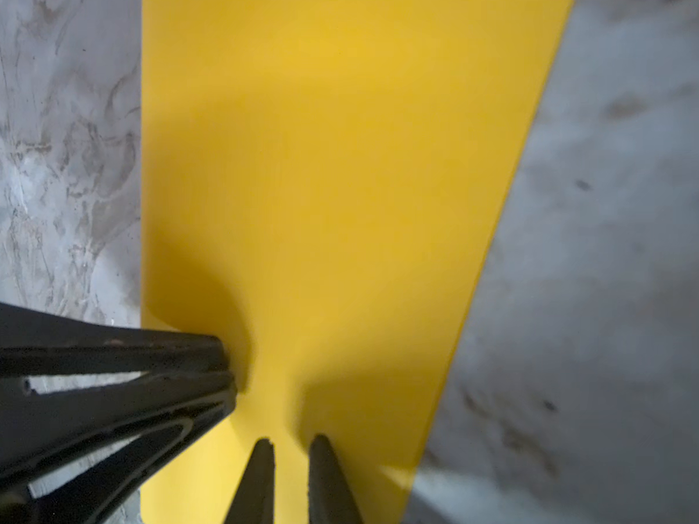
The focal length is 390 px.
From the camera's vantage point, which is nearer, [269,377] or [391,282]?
[391,282]

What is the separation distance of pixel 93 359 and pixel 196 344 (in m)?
0.026

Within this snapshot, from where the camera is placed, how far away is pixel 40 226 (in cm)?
21.8

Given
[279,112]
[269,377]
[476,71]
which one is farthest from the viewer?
[269,377]

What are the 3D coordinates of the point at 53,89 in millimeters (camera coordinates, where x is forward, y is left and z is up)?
(172, 149, 81)

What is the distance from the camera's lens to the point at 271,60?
81 mm

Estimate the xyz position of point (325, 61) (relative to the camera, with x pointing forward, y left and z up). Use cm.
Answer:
(7.4, 0.5, 3.7)

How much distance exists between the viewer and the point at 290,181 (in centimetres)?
8.6

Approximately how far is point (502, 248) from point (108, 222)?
158mm

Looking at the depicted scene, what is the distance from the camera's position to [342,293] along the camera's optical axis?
0.085m

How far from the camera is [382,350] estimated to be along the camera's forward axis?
3.25 inches

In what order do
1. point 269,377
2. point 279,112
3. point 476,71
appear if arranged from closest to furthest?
point 476,71 < point 279,112 < point 269,377

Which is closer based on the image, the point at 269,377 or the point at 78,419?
the point at 78,419

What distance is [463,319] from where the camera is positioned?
2.84 inches

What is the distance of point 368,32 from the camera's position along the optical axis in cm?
6.8

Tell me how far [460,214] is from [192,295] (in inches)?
3.34

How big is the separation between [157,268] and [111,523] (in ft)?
0.585

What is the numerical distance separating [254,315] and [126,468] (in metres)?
0.051

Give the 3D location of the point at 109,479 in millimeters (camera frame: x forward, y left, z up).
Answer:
(100, 64, -54)

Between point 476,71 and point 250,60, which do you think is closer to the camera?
point 476,71

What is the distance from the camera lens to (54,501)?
0.325 feet

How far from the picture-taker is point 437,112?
0.066m

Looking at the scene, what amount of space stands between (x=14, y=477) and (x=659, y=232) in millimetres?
115
